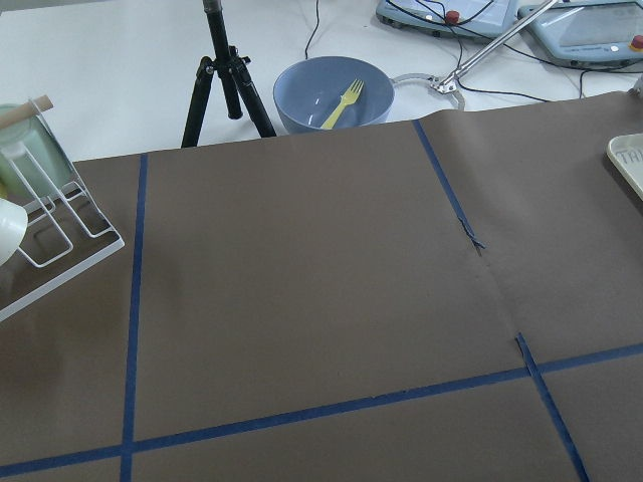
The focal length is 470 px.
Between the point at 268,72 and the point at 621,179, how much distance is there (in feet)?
2.138

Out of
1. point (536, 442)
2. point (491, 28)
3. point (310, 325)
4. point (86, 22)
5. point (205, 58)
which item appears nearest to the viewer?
point (536, 442)

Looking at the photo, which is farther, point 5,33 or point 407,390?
point 5,33

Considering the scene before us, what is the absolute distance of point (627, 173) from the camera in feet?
2.036

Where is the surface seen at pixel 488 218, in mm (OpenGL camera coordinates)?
(210, 32, -588)

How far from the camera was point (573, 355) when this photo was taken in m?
0.480

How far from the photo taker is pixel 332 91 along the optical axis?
32.28 inches

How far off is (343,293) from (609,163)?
0.428 metres

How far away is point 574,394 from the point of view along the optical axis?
0.456 metres

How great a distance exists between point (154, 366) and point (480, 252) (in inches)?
15.20

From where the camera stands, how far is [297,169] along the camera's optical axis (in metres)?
0.637

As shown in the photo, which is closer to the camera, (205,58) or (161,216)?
(161,216)

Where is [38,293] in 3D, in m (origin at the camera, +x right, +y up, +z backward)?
(-0.314, -0.055, -0.516)

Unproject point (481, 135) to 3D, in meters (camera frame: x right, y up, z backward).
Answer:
(0.232, 0.158, -0.679)

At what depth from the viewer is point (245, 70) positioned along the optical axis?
2.143 ft

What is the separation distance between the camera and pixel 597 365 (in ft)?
1.557

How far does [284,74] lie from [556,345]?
567 mm

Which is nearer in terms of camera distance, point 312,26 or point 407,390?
point 407,390

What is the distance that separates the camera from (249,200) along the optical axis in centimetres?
60.5

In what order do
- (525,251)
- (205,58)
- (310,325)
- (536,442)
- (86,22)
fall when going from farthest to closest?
1. (86,22)
2. (205,58)
3. (525,251)
4. (310,325)
5. (536,442)

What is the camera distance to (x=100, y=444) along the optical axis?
429 mm

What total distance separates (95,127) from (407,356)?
69.8 cm

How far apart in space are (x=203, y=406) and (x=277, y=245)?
201 millimetres
